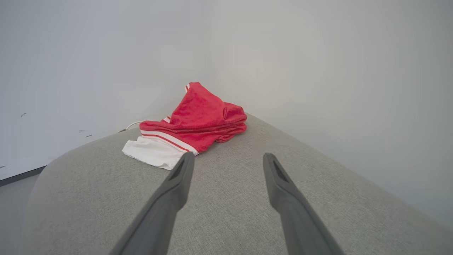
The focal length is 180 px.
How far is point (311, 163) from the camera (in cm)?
32.6
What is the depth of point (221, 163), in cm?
31.9
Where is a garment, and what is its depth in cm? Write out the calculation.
Location: (205, 121)
Edges: (129, 156), (225, 102)
Apparent span = √((225 - 129)² + (156 - 102)²) = 110 px
Physical span ≈ 22.2 cm
Depth = focal length · physical span / apparent span = 180 · 22.2 / 110 = 36.3 cm
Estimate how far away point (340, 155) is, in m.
0.51
